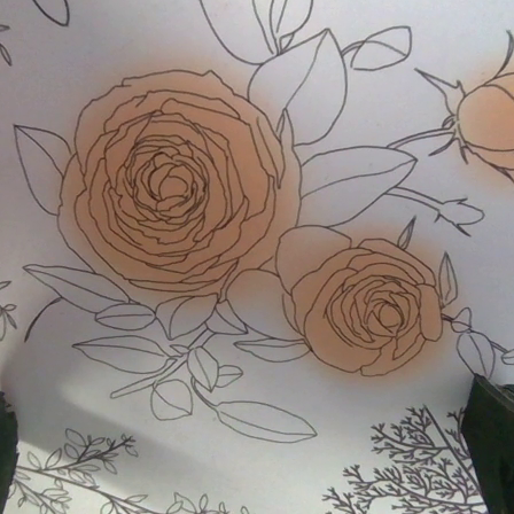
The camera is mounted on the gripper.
How far do the arm's fingertips sit from the floral cloth seen at <349, 193>?
=> Around 1.8 inches to the floral cloth seen at <349, 193>.
